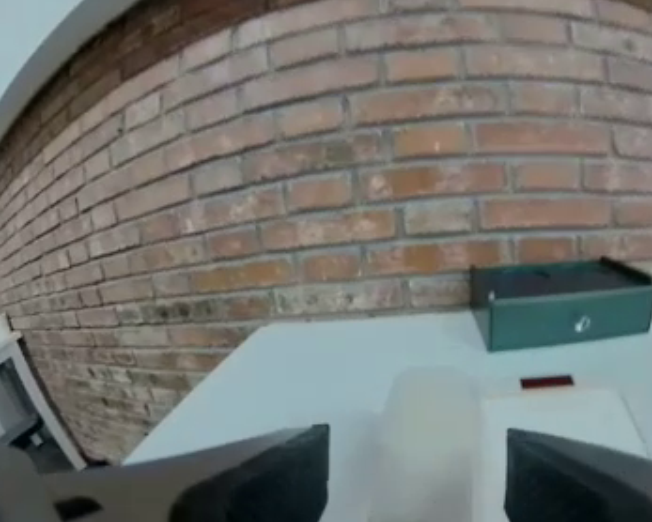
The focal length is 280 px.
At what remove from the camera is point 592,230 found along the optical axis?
33.5 cm

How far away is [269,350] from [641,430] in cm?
48.7

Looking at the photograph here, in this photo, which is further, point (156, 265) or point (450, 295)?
point (156, 265)

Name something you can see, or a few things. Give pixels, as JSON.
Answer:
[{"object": "blurred handset", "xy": [423, 430]}]

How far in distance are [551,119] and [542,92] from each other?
0.044 metres

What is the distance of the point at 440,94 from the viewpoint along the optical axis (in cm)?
37.8

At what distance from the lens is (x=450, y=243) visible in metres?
0.421

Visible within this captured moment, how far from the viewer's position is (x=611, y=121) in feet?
0.949

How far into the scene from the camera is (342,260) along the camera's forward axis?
48.5 centimetres

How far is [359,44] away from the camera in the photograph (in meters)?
0.399

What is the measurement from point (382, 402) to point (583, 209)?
43.4cm

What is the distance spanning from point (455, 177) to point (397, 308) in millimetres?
240

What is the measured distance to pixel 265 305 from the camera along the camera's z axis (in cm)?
55.3

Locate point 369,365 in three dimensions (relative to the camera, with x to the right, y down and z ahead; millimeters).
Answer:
(52, 136, 352)

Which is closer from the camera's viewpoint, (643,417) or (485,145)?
(643,417)

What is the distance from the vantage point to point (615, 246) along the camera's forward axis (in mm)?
324

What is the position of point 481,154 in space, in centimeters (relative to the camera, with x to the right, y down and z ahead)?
(22.7, -16.9, 37.7)
